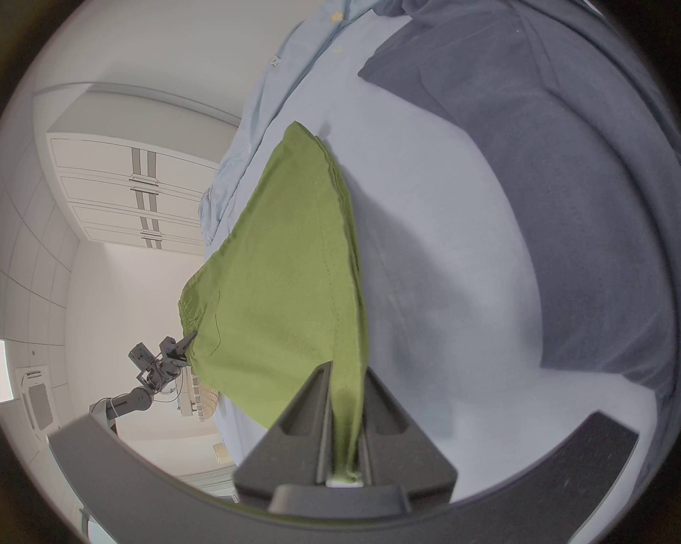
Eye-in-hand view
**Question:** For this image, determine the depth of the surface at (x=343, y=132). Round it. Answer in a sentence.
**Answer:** The camera sees the surface at (x=343, y=132) at a depth of 15 cm.

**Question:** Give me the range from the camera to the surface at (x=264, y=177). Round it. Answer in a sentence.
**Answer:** From the viewpoint of this photo, the surface at (x=264, y=177) is 19 cm away.

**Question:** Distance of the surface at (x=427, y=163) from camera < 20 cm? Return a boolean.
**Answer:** True

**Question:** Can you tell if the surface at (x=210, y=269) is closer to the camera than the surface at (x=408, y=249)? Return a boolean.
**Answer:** False

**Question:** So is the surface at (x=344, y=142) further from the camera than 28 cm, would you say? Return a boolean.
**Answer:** False

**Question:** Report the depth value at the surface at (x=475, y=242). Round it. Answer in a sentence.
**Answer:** By my estimate, the surface at (x=475, y=242) is 7 cm from the camera.

